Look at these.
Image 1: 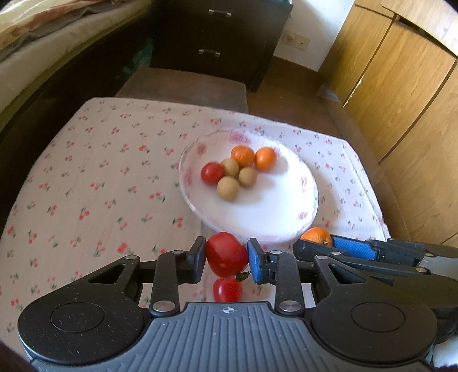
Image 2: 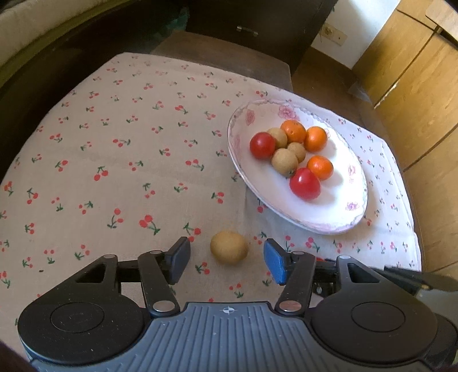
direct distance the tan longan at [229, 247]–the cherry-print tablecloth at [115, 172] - 124 mm
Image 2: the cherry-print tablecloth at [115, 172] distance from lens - 179 mm
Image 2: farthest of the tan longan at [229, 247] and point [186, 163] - point [186, 163]
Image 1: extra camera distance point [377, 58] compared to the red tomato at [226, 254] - 511 mm
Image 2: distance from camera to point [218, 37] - 720 mm
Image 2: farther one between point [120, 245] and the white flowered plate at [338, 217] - the white flowered plate at [338, 217]
